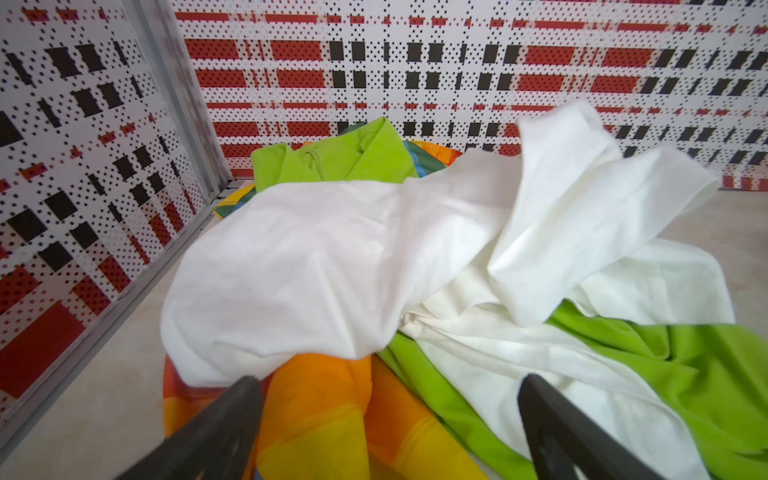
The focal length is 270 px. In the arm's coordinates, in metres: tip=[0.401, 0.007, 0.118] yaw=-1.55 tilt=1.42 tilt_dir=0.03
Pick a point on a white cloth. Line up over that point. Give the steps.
White cloth: pixel (484, 241)
Going straight down, the gripper lands at: (387, 459)
Error right in the image ≈ 0.062 m
Error up in the image ≈ 0.090 m
Image right, in the arm's axes = (cos(yaw), sin(yaw)) = (cos(-1.55), sin(-1.55)) = (0.021, -1.000)
Image up, in the arm's axes = (-sin(yaw), cos(yaw)) = (1.000, 0.021)
Move = error right × image right + error up × image up = 0.062 × (0.021, -1.000) + 0.090 × (1.000, 0.021) = (0.091, -0.060) m
New position = tip + move = (0.401, 0.007) + (0.091, -0.060) = (0.492, -0.053) m
Length of the move = √(0.091² + (-0.060)²) = 0.109 m
Lined up before moving (within 0.02 m)? 0.109 ≥ 0.02, so no
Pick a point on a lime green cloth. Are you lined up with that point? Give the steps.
Lime green cloth: pixel (366, 154)
Going straight down, the gripper lands at: (387, 459)
Error right in the image ≈ -0.024 m
Error up in the image ≈ 0.262 m
Image right, in the arm's axes = (cos(yaw), sin(yaw)) = (cos(-1.55), sin(-1.55)) = (0.021, -1.000)
Image up, in the arm's axes = (-sin(yaw), cos(yaw)) = (1.000, 0.021)
Move = error right × image right + error up × image up = -0.024 × (0.021, -1.000) + 0.262 × (1.000, 0.021) = (0.261, 0.030) m
New position = tip + move = (0.401, 0.007) + (0.261, 0.030) = (0.662, 0.037) m
Length of the move = √(0.261² + 0.030²) = 0.263 m
Lined up (within 0.02 m)? 0.263 ≥ 0.02, so no
